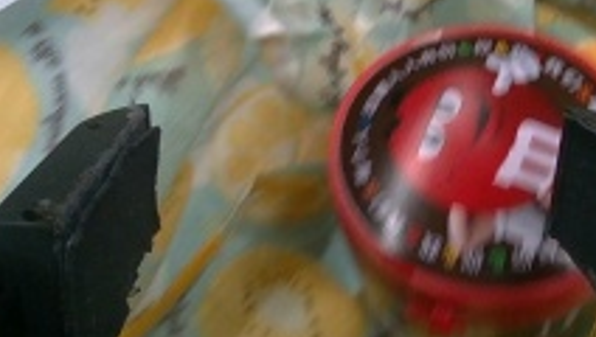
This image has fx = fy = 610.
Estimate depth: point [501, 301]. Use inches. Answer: 4 inches
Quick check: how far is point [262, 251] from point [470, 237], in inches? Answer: 3 inches
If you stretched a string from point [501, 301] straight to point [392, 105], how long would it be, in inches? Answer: 2 inches
